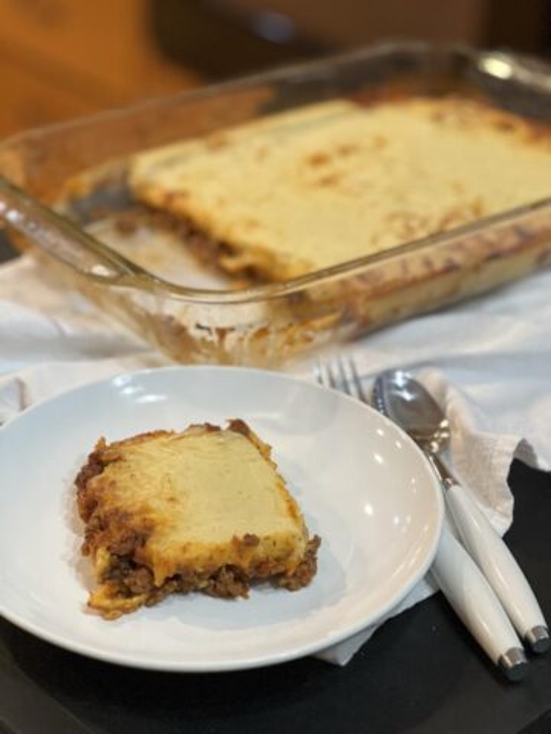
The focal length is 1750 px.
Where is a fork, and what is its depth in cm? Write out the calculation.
Position in the image: (449, 558)
Endpoints: (329, 360), (519, 678)
Span in the image = √((519 − 329)² + (678 − 360)²) = 370 px
Actual span ≈ 16.4 cm
Depth = focal length × actual span / span in the image = 1750 × 16.4 / 370 = 77.6 cm
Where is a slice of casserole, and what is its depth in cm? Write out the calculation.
Position in the image: (189, 519)
Endpoints: (81, 516), (302, 519)
Span in the image = √((302 − 81)² + (519 − 516)²) = 221 px
Actual span ≈ 9.6 cm
Depth = focal length × actual span / span in the image = 1750 × 9.6 / 221 = 76.0 cm
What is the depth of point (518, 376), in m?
0.968
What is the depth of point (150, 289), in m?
0.926
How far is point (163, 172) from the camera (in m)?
1.154
